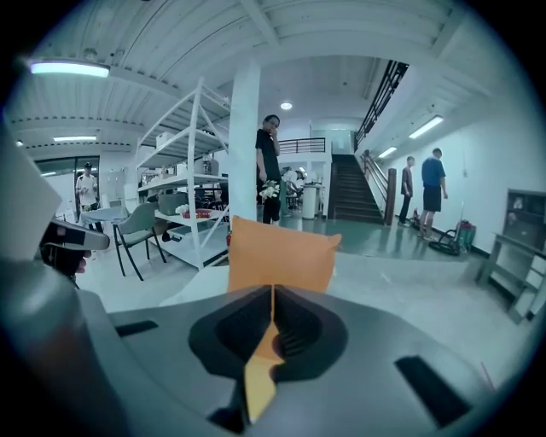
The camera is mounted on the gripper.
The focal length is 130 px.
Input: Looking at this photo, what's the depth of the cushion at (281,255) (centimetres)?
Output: approx. 37.9 cm
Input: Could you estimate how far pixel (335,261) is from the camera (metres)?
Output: approx. 1.218 m
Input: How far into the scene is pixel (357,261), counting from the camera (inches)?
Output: approx. 44.3 in
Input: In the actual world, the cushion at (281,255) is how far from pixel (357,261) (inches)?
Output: approx. 45.0 in
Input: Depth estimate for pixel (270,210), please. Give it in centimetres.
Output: approx. 156.8 cm
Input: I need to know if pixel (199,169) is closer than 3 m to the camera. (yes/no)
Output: yes
